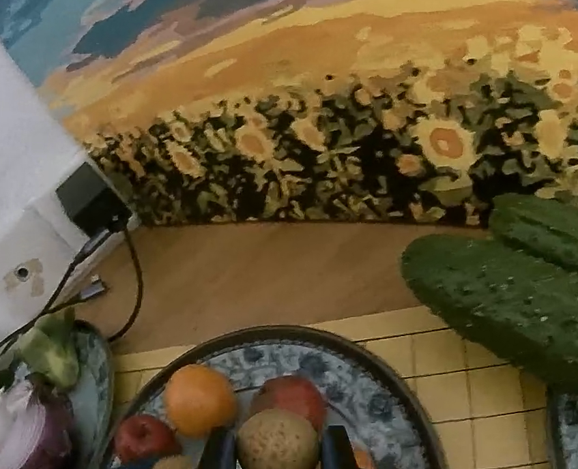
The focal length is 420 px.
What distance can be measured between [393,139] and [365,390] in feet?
0.404

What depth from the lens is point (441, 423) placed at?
0.498 ft

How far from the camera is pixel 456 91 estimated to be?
0.558ft

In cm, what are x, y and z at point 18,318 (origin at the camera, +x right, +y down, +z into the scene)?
(-26.4, 6.9, 34.2)

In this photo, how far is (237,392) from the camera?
0.636ft

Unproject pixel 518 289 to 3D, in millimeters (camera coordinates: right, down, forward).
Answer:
(76, 15, 124)

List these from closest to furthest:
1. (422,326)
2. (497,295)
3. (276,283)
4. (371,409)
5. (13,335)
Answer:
1. (497,295)
2. (371,409)
3. (422,326)
4. (276,283)
5. (13,335)

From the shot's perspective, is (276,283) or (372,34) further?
(276,283)

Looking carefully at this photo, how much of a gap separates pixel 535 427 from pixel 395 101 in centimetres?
15.6

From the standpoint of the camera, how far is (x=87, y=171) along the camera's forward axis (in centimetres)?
31.4

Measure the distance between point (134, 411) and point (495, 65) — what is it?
9.57 inches

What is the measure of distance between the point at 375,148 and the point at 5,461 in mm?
267

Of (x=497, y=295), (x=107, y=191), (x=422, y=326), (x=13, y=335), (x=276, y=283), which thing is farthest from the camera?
(x=13, y=335)

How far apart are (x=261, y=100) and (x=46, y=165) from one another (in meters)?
0.217

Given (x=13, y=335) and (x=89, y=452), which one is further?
(x=13, y=335)

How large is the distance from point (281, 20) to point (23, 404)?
252 mm

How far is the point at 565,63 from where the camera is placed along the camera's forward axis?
0.133 meters

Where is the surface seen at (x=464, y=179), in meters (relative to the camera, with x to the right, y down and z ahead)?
(0.089, -0.032, 0.202)

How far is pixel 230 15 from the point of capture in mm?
187

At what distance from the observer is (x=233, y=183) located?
0.286m

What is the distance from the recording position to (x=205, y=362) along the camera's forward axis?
20.6cm

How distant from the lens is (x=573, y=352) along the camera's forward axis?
103mm

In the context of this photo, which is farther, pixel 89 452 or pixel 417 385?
pixel 89 452
